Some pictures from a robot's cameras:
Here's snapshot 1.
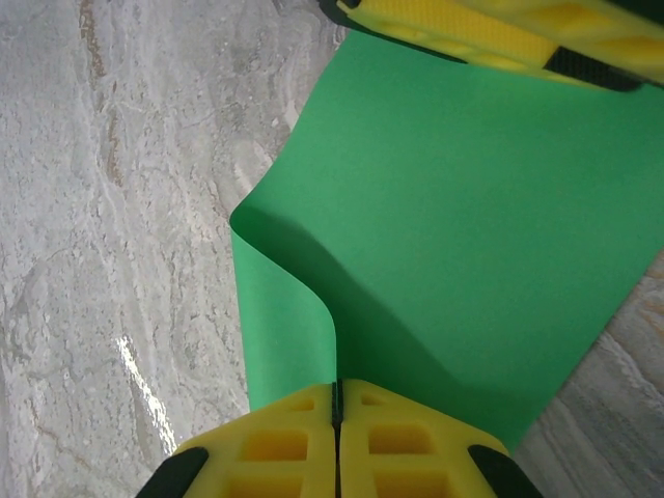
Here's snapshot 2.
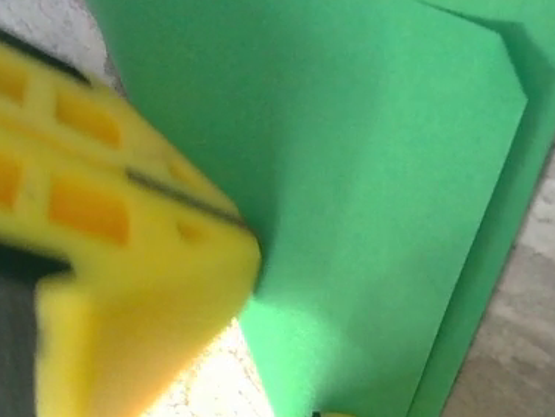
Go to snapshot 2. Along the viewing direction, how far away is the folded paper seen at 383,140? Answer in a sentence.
The distance between the lens and the folded paper seen at 383,140 is 0.070 metres.
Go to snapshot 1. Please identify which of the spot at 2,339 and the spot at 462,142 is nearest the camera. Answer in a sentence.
Between the spot at 2,339 and the spot at 462,142, the lens is nearest to the spot at 462,142.
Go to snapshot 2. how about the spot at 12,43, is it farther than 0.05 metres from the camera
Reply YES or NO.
YES
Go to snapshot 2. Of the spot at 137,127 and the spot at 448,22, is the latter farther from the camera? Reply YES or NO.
NO
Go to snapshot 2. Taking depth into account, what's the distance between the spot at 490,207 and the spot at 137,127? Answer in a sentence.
distance from the spot at 490,207 to the spot at 137,127 is roughly 0.055 metres
